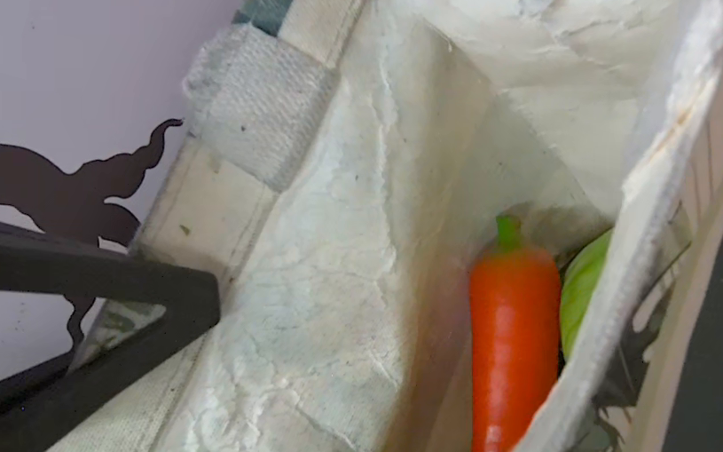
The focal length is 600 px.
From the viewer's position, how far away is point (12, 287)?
6.52 inches

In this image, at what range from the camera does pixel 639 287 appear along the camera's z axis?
0.075 metres

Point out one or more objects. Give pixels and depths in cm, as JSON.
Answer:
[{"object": "orange toy carrot", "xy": [514, 349], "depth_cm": 23.5}]

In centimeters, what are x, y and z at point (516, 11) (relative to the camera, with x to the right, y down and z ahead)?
(4.8, -6.1, 17.5)

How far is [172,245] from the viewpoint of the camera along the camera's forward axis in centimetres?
19.7

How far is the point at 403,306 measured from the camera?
0.211m

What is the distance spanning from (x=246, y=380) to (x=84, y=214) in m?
0.517

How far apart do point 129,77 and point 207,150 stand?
0.490 metres

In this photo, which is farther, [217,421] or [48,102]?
[48,102]

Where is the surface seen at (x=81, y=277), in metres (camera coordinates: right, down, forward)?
(-0.070, 0.013, 0.175)

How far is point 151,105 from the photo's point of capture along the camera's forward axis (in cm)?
66.3

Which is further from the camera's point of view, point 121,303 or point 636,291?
point 121,303

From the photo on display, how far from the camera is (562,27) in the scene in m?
0.168

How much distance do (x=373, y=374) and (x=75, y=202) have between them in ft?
1.721

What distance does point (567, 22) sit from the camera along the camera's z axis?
0.538 ft

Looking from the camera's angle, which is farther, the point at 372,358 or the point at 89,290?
the point at 372,358

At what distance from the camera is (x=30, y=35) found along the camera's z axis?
589 millimetres
